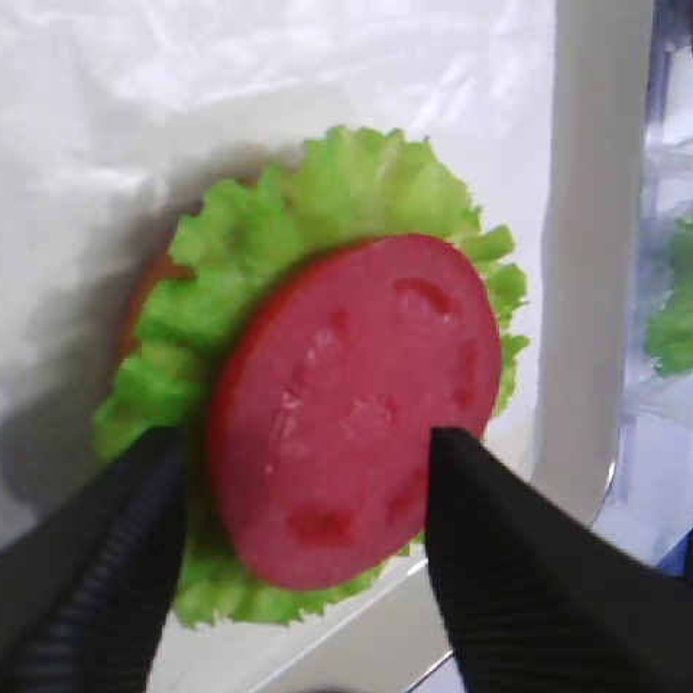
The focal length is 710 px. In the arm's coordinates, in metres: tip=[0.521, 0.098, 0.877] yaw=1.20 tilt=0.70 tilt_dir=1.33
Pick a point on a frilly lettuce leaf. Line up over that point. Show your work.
Frilly lettuce leaf: pixel (233, 246)
Going straight down, the gripper lands at: (244, 438)
Error right in the image ≈ 0.004 m
Error up in the image ≈ 0.036 m
Image right, in the arm's axes = (cos(yaw), sin(yaw)) = (cos(1.20), sin(1.20)) = (0.362, 0.932)
Image up, in the arm's axes = (-sin(yaw), cos(yaw)) = (-0.932, 0.362)
Move = error right * image right + error up * image up = 0.004 * (0.362, 0.932) + 0.036 * (-0.932, 0.362) = (-0.032, 0.017) m
Goal = tip + move = (0.521, 0.098) + (-0.032, 0.017) = (0.489, 0.115) m
Distance to move = sqrt((-0.032)^2 + 0.017^2) = 0.036 m
Lined up to begin with (within 0.02 m)? 0.036 >= 0.02, so no
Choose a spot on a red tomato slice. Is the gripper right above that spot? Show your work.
Red tomato slice: pixel (347, 407)
Going straight down, the gripper lands at: (244, 438)
Error right in the image ≈ 0.026 m
Error up in the image ≈ -0.001 m
Image right, in the arm's axes = (cos(yaw), sin(yaw)) = (cos(1.20), sin(1.20)) = (0.362, 0.932)
Image up, in the arm's axes = (-sin(yaw), cos(yaw)) = (-0.932, 0.362)
Move = error right * image right + error up * image up = 0.026 * (0.362, 0.932) + (-0.001) * (-0.932, 0.362) = (0.010, 0.024) m
Goal = tip + move = (0.521, 0.098) + (0.010, 0.024) = (0.531, 0.122) m
Distance to move = sqrt(0.010^2 + 0.024^2) = 0.026 m
Lined up (within 0.02 m)? 0.026 >= 0.02, so no
